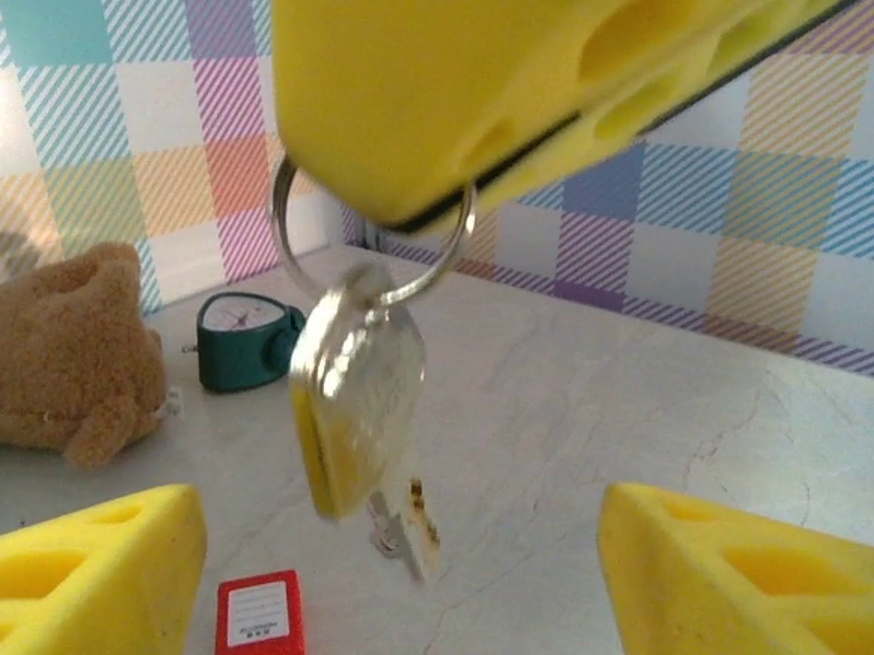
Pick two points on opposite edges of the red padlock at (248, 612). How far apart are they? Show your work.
True size ≈ 4.0 cm
Endpoints: (217, 612), (302, 612)
Size in pixels = 302 − 217 = 85 px
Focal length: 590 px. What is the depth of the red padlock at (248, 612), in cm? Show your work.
Depth = focal length × true size ÷ size in pixels = 590 × 4.0 ÷ 85 = 27.8 cm
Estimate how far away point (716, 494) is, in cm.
36.8
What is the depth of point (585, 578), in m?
0.312
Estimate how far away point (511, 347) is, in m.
0.552
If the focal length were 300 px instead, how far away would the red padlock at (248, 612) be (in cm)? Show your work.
Depth = focal length × true size ÷ size in pixels = 300 × 4.0 ÷ 85 = 14.1 cm
